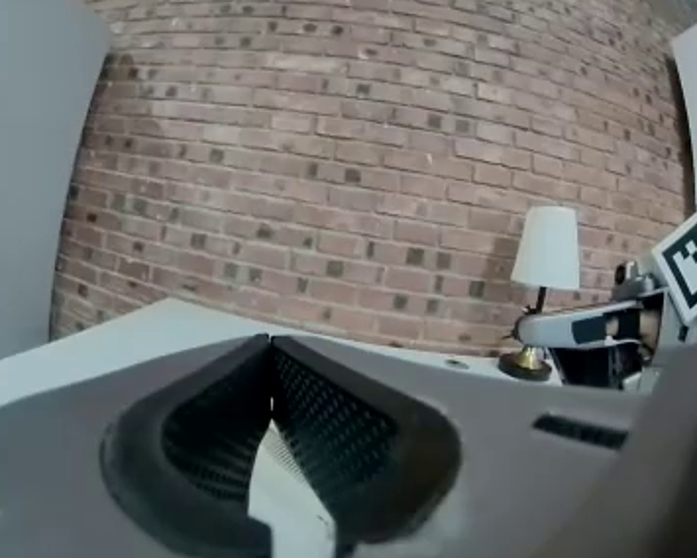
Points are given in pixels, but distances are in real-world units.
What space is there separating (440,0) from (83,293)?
55.35 inches

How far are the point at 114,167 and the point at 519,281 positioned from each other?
3.587 feet

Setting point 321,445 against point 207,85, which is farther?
point 207,85

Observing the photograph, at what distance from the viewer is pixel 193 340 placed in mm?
534

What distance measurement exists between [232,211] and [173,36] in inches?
23.10

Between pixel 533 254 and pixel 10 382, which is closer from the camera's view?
pixel 10 382

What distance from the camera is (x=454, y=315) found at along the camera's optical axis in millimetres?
797

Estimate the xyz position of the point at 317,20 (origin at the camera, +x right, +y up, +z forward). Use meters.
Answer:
(-0.044, 0.700, 0.620)

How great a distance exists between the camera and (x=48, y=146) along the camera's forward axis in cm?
43.1

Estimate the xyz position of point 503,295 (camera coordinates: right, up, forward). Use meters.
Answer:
(0.408, -0.057, 0.806)

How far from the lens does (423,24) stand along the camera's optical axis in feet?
2.16

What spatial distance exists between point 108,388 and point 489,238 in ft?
2.76

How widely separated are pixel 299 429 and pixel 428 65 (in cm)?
87.8

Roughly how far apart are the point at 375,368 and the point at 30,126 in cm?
83.2

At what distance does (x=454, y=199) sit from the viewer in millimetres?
749

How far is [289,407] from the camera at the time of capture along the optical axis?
0.334 ft

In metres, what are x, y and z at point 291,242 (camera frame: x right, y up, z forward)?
(-0.137, 0.086, 0.719)

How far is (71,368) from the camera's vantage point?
1.006 feet

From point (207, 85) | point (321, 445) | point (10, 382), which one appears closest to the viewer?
point (321, 445)

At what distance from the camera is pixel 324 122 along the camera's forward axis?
2.221 ft

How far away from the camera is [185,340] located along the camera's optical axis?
1.720 feet

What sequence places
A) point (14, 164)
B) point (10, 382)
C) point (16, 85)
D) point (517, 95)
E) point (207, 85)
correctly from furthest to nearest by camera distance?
point (517, 95) → point (207, 85) → point (14, 164) → point (16, 85) → point (10, 382)

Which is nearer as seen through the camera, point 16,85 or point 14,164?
point 16,85
